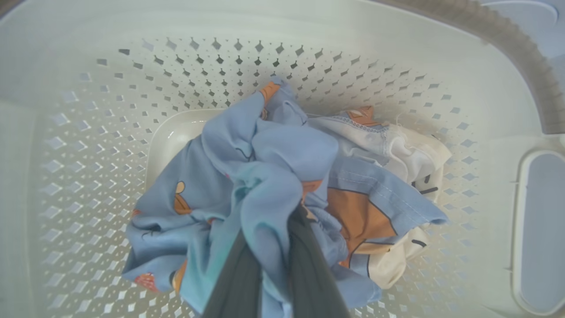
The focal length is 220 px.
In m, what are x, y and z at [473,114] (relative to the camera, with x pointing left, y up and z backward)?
(-0.129, 0.027, -0.139)

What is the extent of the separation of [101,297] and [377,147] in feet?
0.710

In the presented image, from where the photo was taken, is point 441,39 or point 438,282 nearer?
point 441,39

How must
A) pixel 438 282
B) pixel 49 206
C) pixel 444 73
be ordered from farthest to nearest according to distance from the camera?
pixel 438 282 > pixel 444 73 > pixel 49 206

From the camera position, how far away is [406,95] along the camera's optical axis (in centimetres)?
15.9

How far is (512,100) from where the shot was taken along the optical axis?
0.119m

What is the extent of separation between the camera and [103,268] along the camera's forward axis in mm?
136

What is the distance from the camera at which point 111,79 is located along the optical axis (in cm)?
11.8

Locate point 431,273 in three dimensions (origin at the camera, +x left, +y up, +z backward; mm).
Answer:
(-122, -96, -171)

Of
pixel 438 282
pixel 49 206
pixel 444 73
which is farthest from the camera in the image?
pixel 438 282

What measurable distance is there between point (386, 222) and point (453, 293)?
7.3 cm

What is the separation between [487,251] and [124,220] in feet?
0.837

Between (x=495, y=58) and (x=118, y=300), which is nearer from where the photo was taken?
(x=495, y=58)

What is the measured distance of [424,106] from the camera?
159mm

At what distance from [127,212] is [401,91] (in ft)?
0.732

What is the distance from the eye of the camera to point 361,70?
0.143m

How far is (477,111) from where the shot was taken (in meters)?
0.137

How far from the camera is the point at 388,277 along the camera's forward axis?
0.588ft

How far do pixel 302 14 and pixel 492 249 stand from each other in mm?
187

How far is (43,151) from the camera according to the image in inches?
3.87

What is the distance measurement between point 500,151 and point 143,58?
22.4 centimetres

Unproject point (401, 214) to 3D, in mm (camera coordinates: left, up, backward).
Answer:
(-86, -43, -152)

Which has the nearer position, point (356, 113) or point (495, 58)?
point (495, 58)
